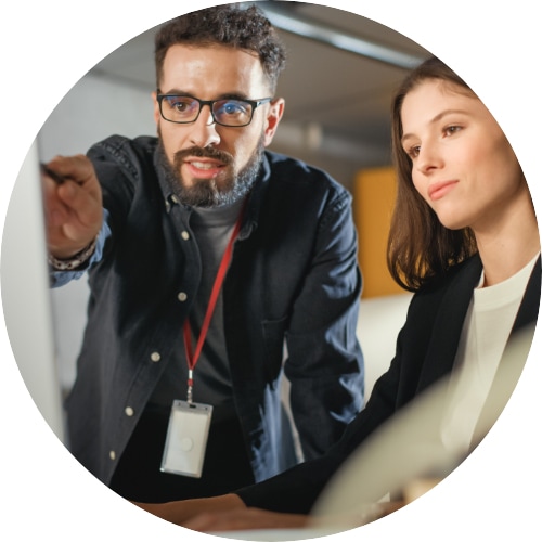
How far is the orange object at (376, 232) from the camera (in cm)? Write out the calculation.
Opposite edges: (373, 168), (381, 297)
Actual size ~ 21.1 cm
Size in pixels = sqrt((381 - 373)**2 + (297 - 168)**2) = 129 px
Focal length ~ 880 px
Distance from the camera = focal length * actual size / size in pixels = 880 * 21.1 / 129 = 143.9 cm
